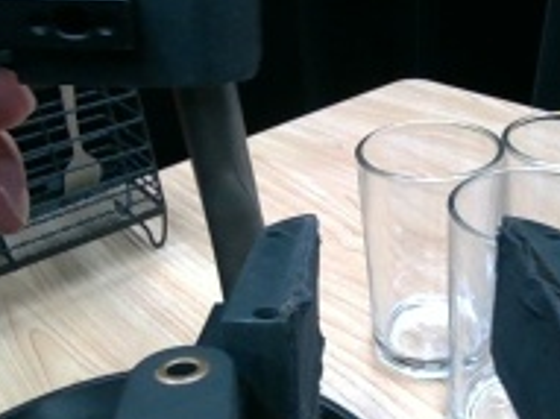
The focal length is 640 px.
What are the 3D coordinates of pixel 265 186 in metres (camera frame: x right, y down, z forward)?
(-0.010, -0.018, 0.504)

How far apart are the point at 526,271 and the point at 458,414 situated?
0.188 m

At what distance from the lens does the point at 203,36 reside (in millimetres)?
108

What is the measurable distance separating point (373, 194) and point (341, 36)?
4.157 ft

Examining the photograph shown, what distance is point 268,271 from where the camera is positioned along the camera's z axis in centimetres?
8.9

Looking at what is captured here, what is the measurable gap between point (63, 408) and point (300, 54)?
1236 millimetres

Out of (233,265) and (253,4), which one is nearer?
(253,4)

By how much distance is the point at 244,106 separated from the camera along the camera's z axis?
1.386 m

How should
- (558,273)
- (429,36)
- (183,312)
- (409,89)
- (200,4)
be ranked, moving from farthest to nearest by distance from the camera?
(429,36) → (409,89) → (183,312) → (200,4) → (558,273)

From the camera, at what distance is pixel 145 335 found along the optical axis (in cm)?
35.9

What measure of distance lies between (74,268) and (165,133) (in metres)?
0.886

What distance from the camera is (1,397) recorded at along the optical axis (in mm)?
332

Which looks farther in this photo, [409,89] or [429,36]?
[429,36]

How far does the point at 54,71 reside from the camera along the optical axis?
113 millimetres

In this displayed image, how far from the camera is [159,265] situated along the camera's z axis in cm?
42.0

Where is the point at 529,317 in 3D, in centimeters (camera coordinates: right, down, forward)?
(3.5, 1.5, 8.6)

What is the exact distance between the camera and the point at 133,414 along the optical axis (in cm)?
6.5

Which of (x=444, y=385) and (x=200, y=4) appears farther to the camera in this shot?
(x=444, y=385)

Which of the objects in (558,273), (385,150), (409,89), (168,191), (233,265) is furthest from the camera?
(409,89)

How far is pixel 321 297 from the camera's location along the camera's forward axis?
0.368 m

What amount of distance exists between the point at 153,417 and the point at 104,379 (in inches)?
8.82

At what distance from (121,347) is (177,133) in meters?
0.985

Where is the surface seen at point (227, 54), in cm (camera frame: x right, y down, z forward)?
(-0.8, -2.6, 11.0)
